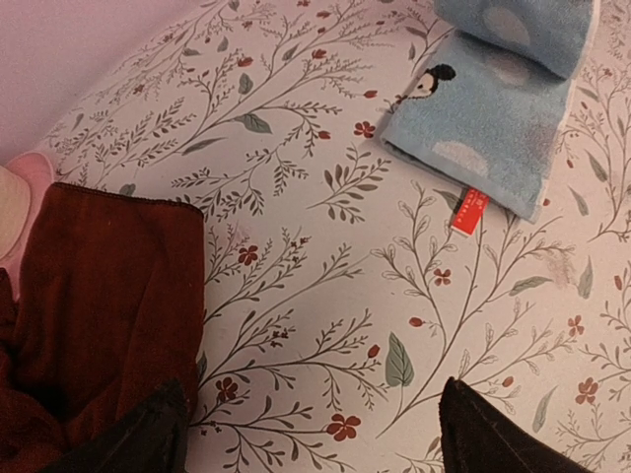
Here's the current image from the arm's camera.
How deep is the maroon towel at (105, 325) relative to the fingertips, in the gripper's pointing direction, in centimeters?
roughly 9.9 centimeters
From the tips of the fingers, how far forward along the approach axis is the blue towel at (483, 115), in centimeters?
roughly 18.1 centimeters
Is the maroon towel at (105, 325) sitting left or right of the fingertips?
left
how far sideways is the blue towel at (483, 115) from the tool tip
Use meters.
0.131 meters to the right
